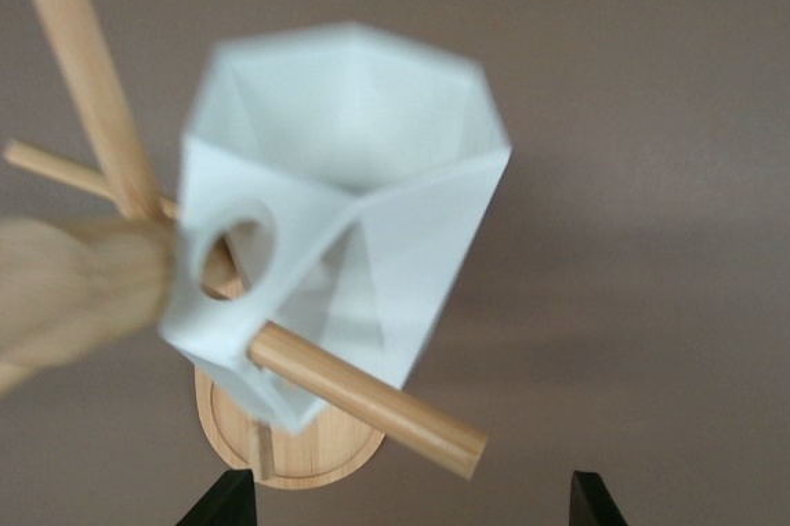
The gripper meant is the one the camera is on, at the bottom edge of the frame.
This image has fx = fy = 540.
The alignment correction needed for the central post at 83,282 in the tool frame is 0.053 meters to the left and 0.072 meters up.
